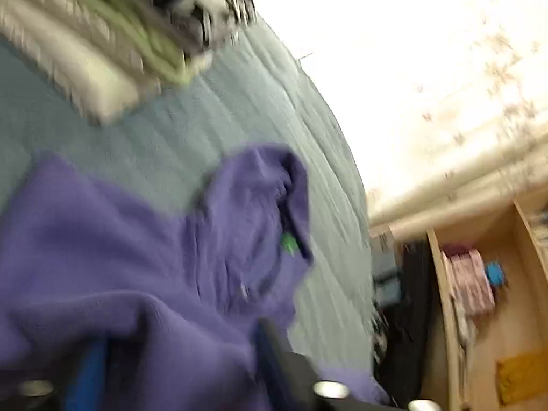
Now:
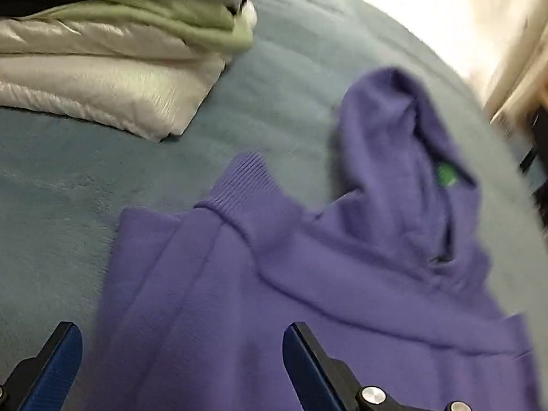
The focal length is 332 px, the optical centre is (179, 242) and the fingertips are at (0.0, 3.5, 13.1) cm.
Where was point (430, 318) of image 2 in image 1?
[224, 329]
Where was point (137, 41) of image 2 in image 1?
[115, 44]
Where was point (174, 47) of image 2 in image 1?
[134, 61]
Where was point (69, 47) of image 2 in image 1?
[69, 19]
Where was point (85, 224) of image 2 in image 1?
[17, 147]
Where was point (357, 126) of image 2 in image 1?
[231, 174]
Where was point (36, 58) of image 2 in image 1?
[42, 14]
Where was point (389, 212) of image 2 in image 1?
[223, 241]
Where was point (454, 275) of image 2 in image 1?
[257, 309]
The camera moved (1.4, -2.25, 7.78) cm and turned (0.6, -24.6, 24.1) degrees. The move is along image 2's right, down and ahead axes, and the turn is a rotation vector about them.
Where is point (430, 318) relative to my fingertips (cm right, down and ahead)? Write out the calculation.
Same point in image 1: (224, 329)
Lens distortion: too large to triangulate
Depth by eye: about 18.9 cm
Right of the camera: about 18.6 cm
Down from the camera: about 5.6 cm
Offset = (right, down, depth) - fingertips = (18.6, 5.6, 18.9) - (0.0, 3.5, 13.1) = (18.6, 2.1, 5.8) cm
Between the fingers? no
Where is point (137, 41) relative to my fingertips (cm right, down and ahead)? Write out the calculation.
Same point in image 1: (115, 44)
Lens distortion: too large to triangulate
Depth by eye: about 19.5 cm
Right of the camera: about -2.8 cm
Down from the camera: about -13.7 cm
Offset = (right, down, depth) - fingertips = (-2.8, -13.7, 19.5) - (0.0, 3.5, 13.1) = (-2.8, -17.2, 6.4) cm
Between the fingers? no
